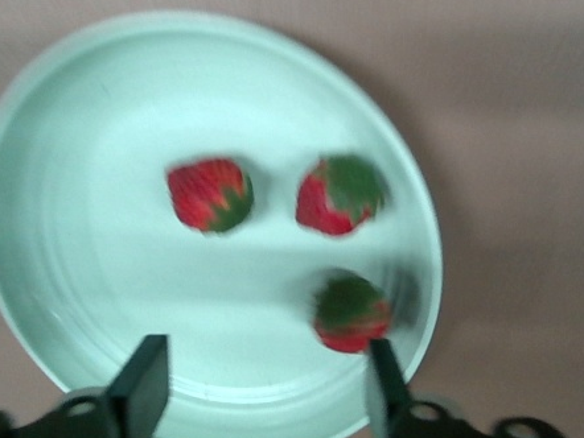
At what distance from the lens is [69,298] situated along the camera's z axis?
25.3 centimetres

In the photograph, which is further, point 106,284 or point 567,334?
point 106,284

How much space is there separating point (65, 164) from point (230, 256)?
0.279ft

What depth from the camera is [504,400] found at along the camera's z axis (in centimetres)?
23.9

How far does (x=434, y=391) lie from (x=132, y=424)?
0.16 meters

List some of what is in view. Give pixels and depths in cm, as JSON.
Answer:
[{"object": "plate", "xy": [72, 301], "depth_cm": 25.4}]

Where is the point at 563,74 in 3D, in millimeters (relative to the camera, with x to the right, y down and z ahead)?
(100, -53, 184)

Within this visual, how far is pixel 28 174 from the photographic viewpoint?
22.8cm

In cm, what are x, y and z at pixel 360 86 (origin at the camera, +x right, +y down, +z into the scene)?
(2.7, -5.3, 19.9)

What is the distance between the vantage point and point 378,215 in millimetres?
211

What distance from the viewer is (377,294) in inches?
8.30

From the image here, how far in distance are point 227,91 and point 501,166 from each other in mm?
113

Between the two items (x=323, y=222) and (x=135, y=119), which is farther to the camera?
(x=135, y=119)

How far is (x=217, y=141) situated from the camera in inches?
8.45

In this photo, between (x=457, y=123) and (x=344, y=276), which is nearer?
(x=457, y=123)

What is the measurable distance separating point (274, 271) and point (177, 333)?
2.44 inches

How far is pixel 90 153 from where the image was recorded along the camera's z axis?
228 mm

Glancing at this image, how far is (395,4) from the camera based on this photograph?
186 mm
